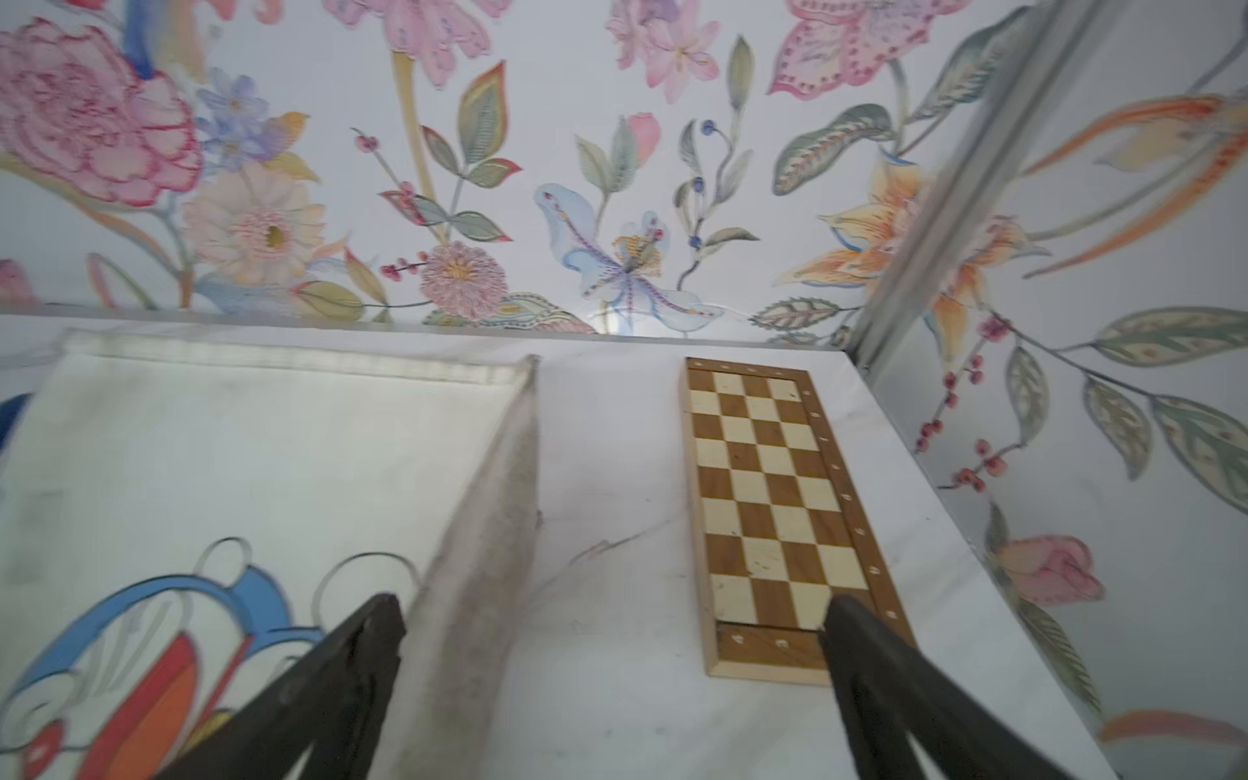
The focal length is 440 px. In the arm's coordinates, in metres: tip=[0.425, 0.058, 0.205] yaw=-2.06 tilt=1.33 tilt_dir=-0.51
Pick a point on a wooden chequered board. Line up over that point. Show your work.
Wooden chequered board: pixel (786, 548)
Spot straight below the gripper: below the image
Gap right in the image ~ 0.131 m
Gap up in the image ~ 0.114 m
Image right, in the arm's axes = (cos(yaw), sin(yaw)) = (cos(-2.06), sin(-2.06)) = (-0.470, -0.883)
Image up, in the arm's axes = (-sin(yaw), cos(yaw)) = (0.883, -0.470)
Move = gap right * image right + gap up * image up = 0.131 * (-0.470, -0.883) + 0.114 * (0.883, -0.470) = (0.039, -0.169) m
New position = tip + move = (0.425, 0.058) + (0.039, -0.169) = (0.464, -0.111) m
Length of the move = sqrt(0.039**2 + (-0.169)**2) = 0.173 m
Lined up already (within 0.02 m)? 0.173 >= 0.02, so no
